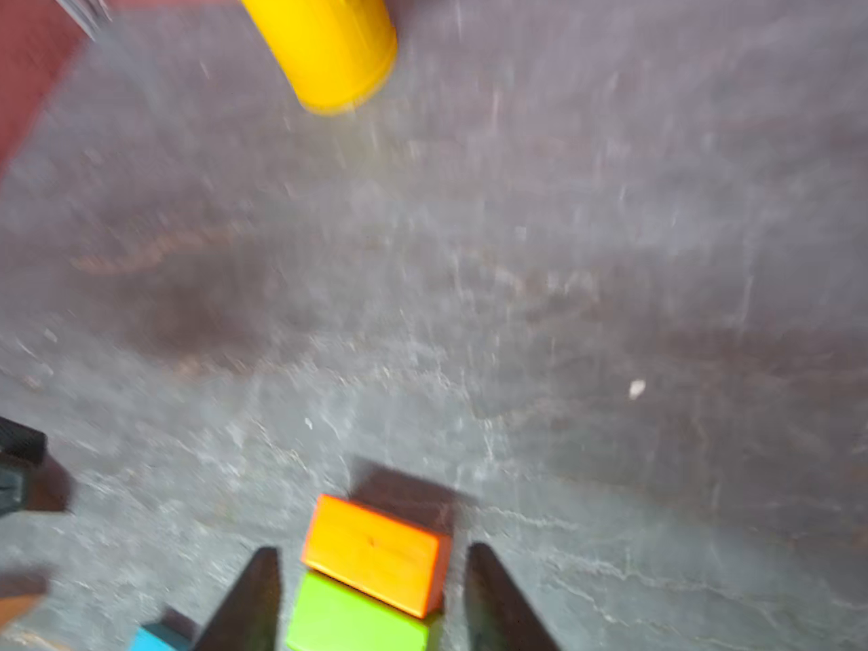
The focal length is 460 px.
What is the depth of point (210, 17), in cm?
48.5
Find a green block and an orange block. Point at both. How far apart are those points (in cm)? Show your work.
Green block: at (367, 641), depth ~ 19.0 cm
Orange block: at (385, 556), depth ~ 19.8 cm
Difference in the image plane ~ 3.0 cm
Depth difference = 19.8 - 19.0 = 0.8 cm
Straight-line distance = sqrt(difference in the image plane**2 + depth difference**2) = sqrt(3.0**2 + 0.8**2) = 3.1 cm
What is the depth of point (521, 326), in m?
0.24
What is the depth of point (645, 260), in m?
0.23
